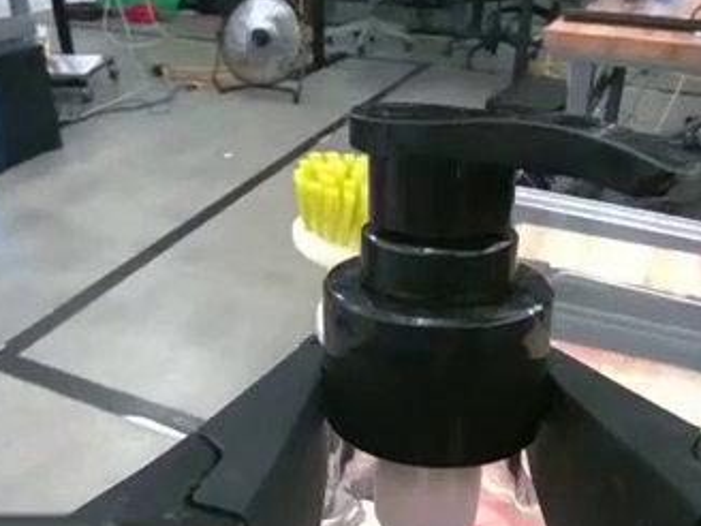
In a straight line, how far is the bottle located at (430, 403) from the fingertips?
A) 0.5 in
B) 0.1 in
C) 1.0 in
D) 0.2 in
C
